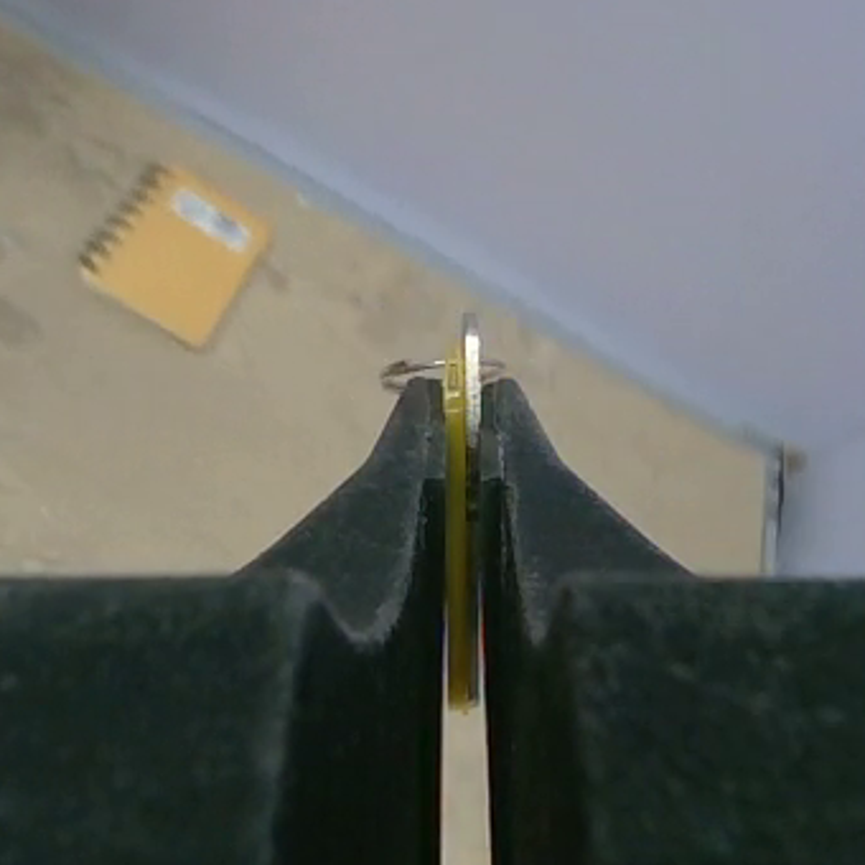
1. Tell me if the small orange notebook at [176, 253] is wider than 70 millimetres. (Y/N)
Y
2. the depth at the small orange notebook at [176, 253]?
approx. 60.0 centimetres
